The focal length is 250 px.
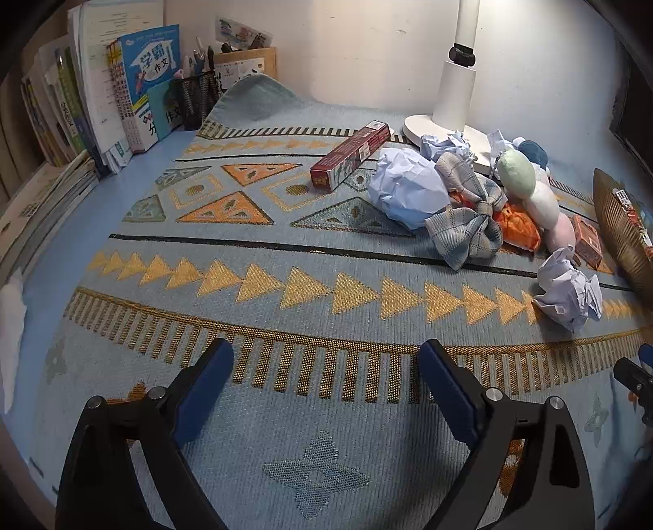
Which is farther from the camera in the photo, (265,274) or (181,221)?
(181,221)

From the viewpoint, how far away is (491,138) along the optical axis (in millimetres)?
208

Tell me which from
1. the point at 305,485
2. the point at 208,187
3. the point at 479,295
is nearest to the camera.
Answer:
the point at 305,485

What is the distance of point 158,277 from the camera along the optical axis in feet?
0.473

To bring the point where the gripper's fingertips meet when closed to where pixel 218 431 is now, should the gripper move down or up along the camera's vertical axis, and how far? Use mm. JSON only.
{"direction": "down", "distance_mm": 38}

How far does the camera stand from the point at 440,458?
8.2cm

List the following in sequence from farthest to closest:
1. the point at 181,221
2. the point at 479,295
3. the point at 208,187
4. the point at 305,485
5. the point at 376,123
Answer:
the point at 376,123 > the point at 208,187 > the point at 181,221 > the point at 479,295 > the point at 305,485

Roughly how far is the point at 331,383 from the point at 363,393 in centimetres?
1.6

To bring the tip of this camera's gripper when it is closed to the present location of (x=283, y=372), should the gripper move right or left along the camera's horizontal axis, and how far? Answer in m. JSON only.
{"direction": "left", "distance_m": 0.019}

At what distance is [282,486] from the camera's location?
0.253 ft

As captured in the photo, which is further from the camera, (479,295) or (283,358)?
(479,295)

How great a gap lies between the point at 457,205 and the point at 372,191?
0.196ft

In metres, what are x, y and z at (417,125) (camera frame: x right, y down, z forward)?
(0.121, -0.190, 0.268)

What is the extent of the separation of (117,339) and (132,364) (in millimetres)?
24

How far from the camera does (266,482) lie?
0.256 ft

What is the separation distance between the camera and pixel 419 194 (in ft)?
0.464

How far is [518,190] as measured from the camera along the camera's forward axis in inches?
5.80

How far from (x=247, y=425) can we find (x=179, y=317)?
73mm

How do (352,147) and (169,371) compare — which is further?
(352,147)

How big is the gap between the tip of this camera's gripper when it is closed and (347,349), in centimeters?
1.7

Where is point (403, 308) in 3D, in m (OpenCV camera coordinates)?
(0.044, 0.020, 0.132)

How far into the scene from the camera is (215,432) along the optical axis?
0.091 meters

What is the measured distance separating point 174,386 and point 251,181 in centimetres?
18.5

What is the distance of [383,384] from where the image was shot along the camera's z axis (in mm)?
107

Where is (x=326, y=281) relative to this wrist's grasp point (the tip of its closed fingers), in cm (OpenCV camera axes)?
(0.2, -3.0, 1.2)

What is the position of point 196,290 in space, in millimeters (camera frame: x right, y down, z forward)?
(-77, 11, 138)

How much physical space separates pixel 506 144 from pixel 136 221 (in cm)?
38.3
